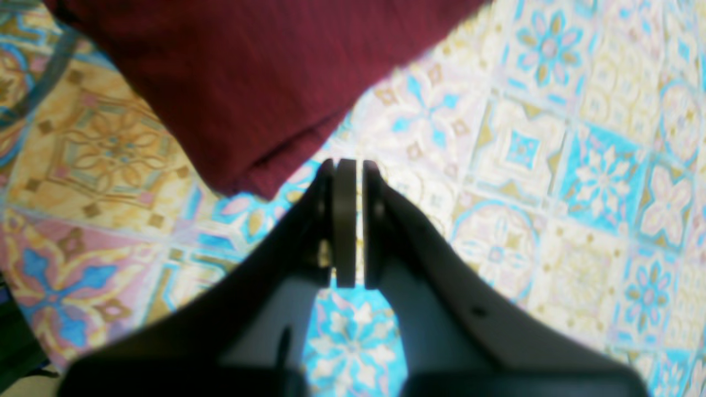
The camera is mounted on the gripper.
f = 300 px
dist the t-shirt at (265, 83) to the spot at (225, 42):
3.2 cm.
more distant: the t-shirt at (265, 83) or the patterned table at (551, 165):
The patterned table.
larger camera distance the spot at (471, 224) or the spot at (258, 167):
The spot at (471, 224).
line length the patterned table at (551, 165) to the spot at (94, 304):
32.6 cm.
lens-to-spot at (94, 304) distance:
16.8 cm.
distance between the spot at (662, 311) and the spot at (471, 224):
21.6 cm.
